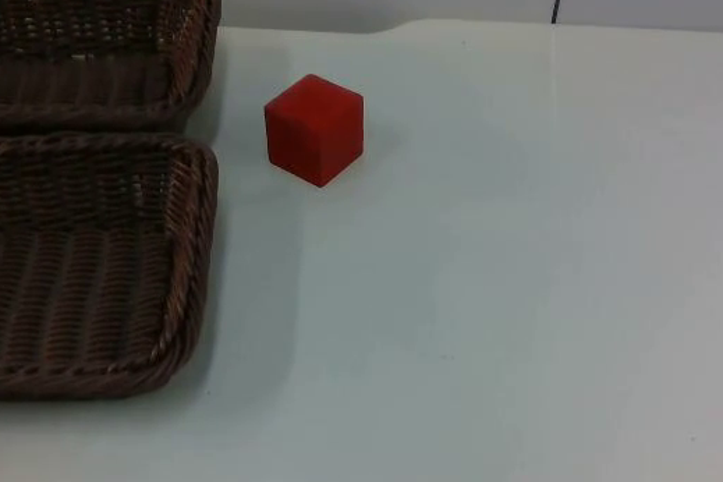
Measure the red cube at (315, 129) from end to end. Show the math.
Physical size ≈ 8.0 cm
Endpoints: (266, 104), (363, 153)
Size in pixels = √((363 - 266)² + (153 - 104)²) = 109 px
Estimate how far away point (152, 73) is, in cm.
66.3
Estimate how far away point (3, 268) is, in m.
0.53
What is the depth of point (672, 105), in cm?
64.0
